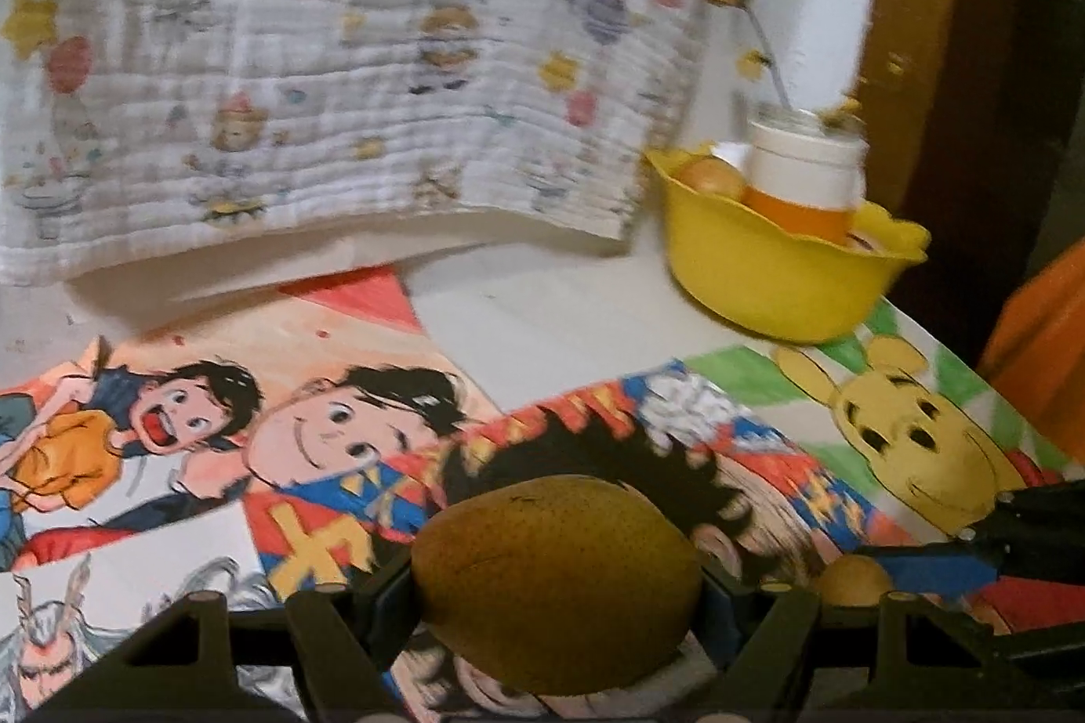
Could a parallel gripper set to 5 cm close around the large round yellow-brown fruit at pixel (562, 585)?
no
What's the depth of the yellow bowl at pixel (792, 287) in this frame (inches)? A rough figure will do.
about 14 in
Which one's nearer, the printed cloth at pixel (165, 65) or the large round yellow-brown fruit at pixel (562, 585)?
the large round yellow-brown fruit
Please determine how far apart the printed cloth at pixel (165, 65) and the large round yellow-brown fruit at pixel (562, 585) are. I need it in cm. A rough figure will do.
about 28 cm
